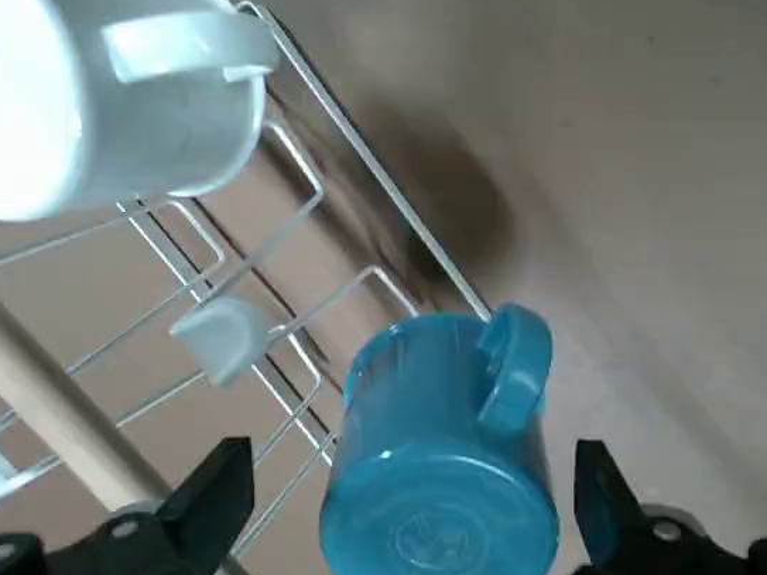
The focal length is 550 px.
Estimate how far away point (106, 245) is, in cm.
31.5
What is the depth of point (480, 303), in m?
0.29
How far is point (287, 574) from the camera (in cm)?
37.0
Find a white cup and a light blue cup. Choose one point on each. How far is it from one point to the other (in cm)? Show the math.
White cup: pixel (119, 81), depth ≈ 12.8 cm
Light blue cup: pixel (444, 476), depth ≈ 13.8 cm
Difference across the image ≈ 12.3 cm
Depth difference = 13.8 - 12.8 = 1.0 cm
Distance = √(difference across the image² + depth difference²) = √(12.3² + 1.0²) = 12.3 cm
